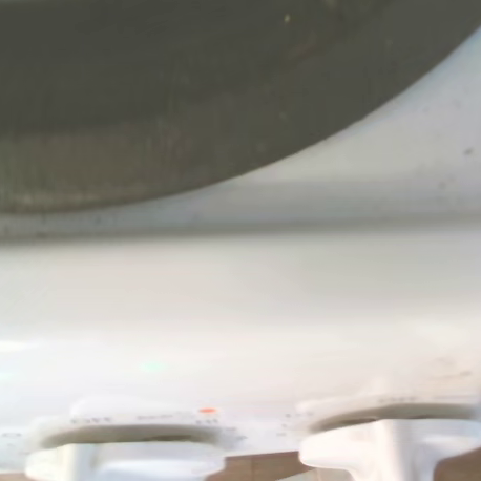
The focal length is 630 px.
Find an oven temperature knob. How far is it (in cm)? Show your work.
Pixel: (170, 460)
Edges: (27, 461), (224, 461)
Size in pixels = 224 - 27 = 197 px
Real size ≈ 4.7 cm
Depth = focal length · real size / size in pixels = 630 · 4.7 / 197 = 15.0 cm
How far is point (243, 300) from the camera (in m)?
0.114
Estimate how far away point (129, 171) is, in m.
0.114
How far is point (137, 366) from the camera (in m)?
0.117
